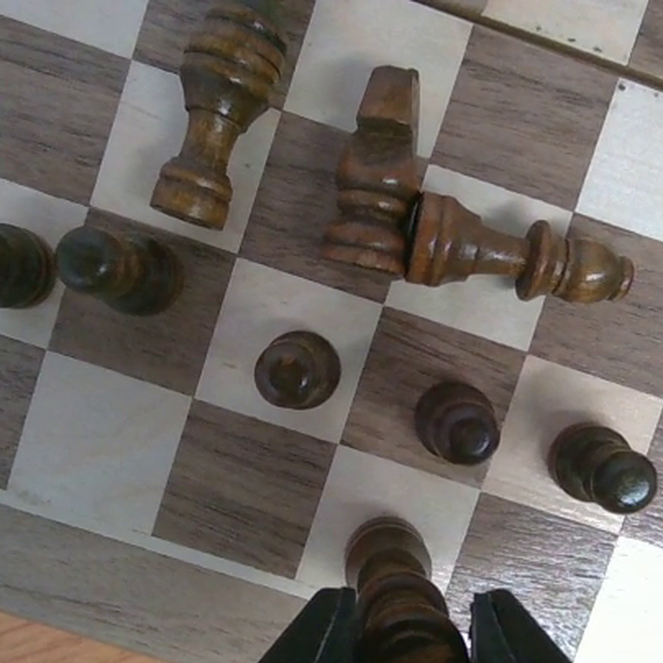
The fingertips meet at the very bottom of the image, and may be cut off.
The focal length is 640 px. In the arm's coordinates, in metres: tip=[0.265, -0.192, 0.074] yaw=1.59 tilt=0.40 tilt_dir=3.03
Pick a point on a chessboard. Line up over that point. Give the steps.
Chessboard: at (96, 476)
Spot straight below the gripper: (415, 630)
Offset right in the picture ≈ -0.063 m
Offset up in the picture ≈ 0.018 m
Picture right, in the arm's axes = (cos(yaw), sin(yaw)) = (cos(1.59), sin(1.59)) = (-0.019, 1.000)
Picture up, in the arm's axes = (-sin(yaw), cos(yaw)) = (-1.000, -0.019)
Move = offset right × picture right + offset up × picture up = -0.063 × (-0.019, 1.000) + 0.018 × (-1.000, -0.019) = (-0.017, -0.063) m
New position = tip + move = (0.265, -0.192) + (-0.017, -0.063) = (0.248, -0.255) m
Length of the move = √((-0.017)² + (-0.063)²) = 0.065 m
Already lined up (within 0.02 m)? 0.065 ≥ 0.02, so no
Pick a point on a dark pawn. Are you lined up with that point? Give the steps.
Dark pawn: at (596, 466)
Spot straight below the gripper: (415, 630)
Offset right in the picture ≈ 0.032 m
Offset up in the picture ≈ 0.022 m
Picture right, in the arm's axes = (cos(yaw), sin(yaw)) = (cos(1.59), sin(1.59)) = (-0.019, 1.000)
Picture up, in the arm's axes = (-sin(yaw), cos(yaw)) = (-1.000, -0.019)
Move = offset right × picture right + offset up × picture up = 0.032 × (-0.019, 1.000) + 0.022 × (-1.000, -0.019) = (-0.023, 0.032) m
New position = tip + move = (0.265, -0.192) + (-0.023, 0.032) = (0.242, -0.160) m
Length of the move = √((-0.023)² + 0.032²) = 0.039 m
Lined up (within 0.02 m)? 0.039 ≥ 0.02, so no
